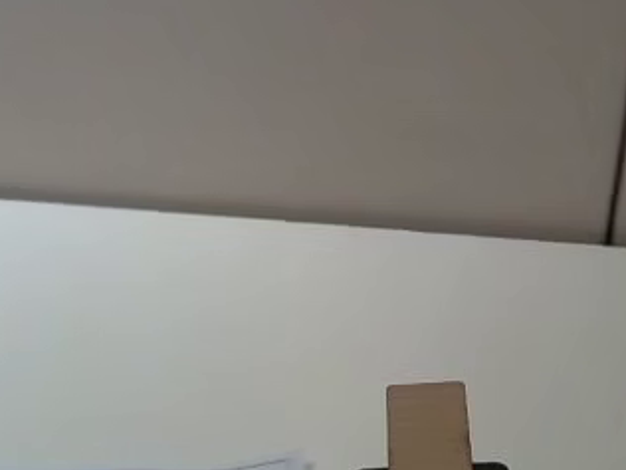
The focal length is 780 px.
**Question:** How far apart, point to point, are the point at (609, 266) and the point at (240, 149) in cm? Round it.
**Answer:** 22

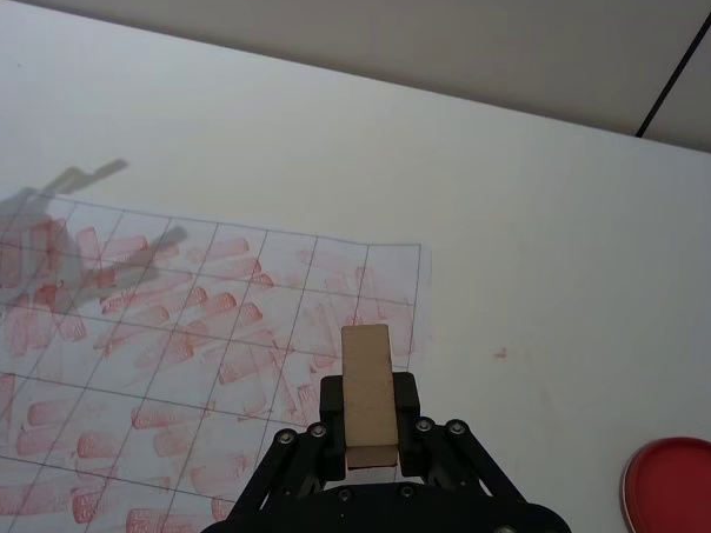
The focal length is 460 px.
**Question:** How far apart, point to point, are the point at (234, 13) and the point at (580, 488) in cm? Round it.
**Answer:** 44

